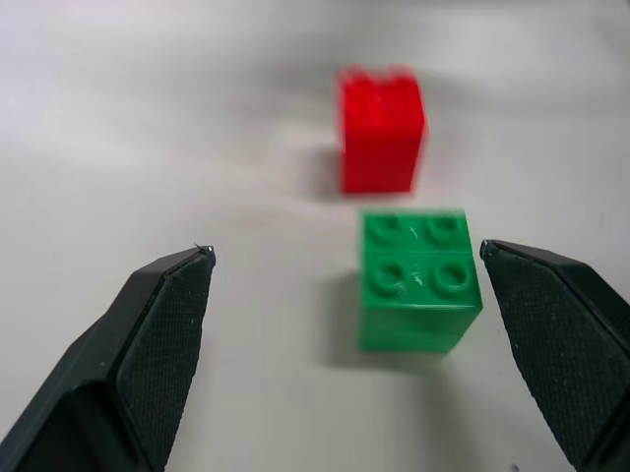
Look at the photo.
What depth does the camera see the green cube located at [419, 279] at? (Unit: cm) I'd say 10.1 cm.
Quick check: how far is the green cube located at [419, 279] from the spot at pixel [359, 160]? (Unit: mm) About 58 mm apart.
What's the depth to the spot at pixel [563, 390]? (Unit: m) Somewhere near 0.070 m.
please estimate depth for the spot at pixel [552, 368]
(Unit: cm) The depth is 7.4 cm.
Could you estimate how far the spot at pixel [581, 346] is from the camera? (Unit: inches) Estimated at 2.6 in.
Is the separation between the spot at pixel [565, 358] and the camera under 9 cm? yes
